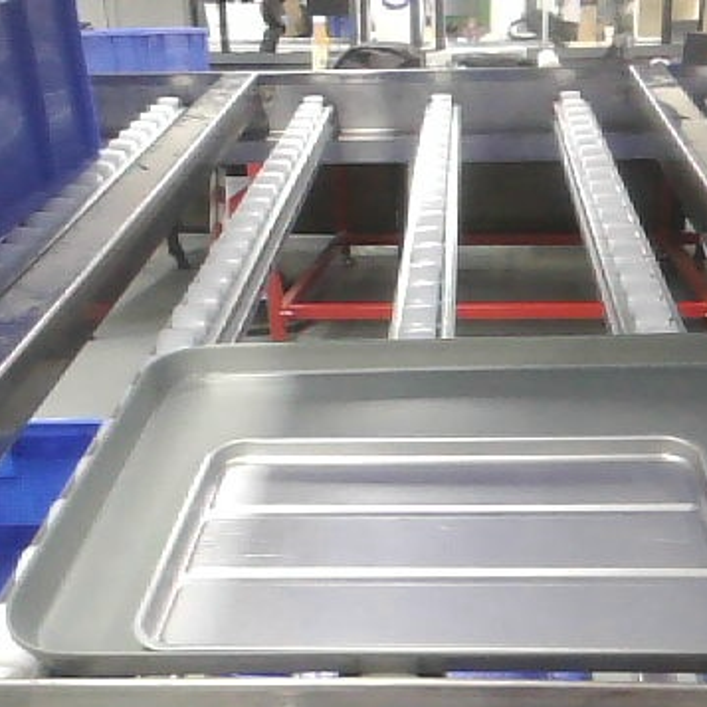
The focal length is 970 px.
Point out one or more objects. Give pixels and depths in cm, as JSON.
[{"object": "silver metal tray", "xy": [309, 504], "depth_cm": 44.0}]
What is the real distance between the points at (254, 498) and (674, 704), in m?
0.213
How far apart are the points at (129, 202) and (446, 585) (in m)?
0.503
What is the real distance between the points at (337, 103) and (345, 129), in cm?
3.0
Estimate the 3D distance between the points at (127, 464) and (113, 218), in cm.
32.0
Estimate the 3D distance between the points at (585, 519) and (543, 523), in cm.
1.9
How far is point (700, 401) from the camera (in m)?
0.514
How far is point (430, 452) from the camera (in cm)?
47.1
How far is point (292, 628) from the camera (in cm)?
37.1
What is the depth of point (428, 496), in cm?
44.5
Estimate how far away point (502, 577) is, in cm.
39.5
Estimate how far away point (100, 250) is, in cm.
67.0
